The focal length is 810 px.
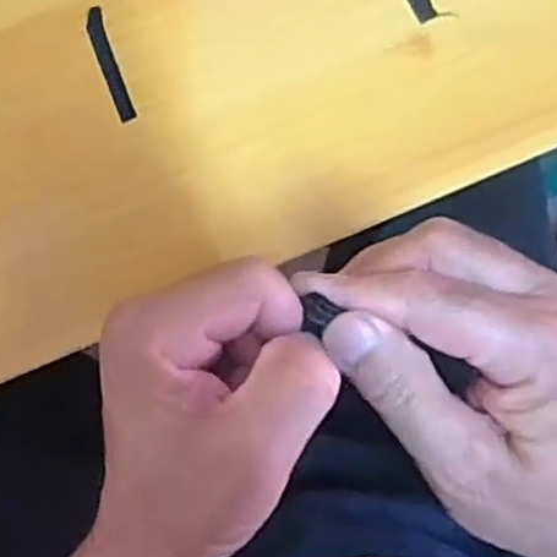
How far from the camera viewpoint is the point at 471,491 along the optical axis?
0.877 ft

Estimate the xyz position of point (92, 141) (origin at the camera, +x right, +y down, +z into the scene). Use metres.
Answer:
(-0.094, -0.069, 0.394)

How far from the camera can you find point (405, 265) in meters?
0.28

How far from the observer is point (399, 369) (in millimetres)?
269

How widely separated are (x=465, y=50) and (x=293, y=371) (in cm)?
23.1

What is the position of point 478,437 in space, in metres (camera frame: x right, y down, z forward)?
(0.060, 0.049, 0.267)

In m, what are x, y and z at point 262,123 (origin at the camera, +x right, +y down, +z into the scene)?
(-0.009, -0.077, 0.401)

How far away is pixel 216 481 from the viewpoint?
252 millimetres

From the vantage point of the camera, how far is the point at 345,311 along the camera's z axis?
0.28 meters

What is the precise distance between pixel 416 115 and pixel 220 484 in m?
0.23

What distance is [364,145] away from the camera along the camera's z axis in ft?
1.33

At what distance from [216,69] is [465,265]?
182 millimetres

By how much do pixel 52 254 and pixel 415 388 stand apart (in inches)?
7.86

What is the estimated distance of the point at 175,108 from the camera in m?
0.40

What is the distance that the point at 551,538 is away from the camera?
27.8cm

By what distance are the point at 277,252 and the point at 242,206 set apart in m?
0.03

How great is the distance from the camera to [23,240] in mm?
384

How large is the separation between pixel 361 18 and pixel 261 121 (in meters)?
0.07
